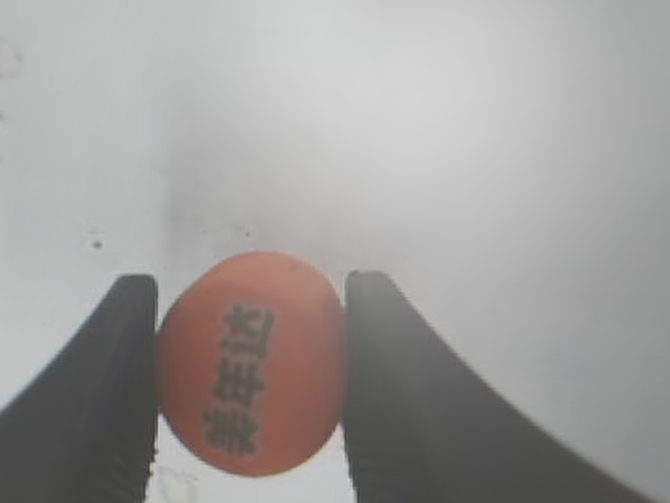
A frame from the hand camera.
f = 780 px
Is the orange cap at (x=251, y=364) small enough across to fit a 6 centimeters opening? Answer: Yes.
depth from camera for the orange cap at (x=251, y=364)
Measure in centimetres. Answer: Around 10.4 centimeters.
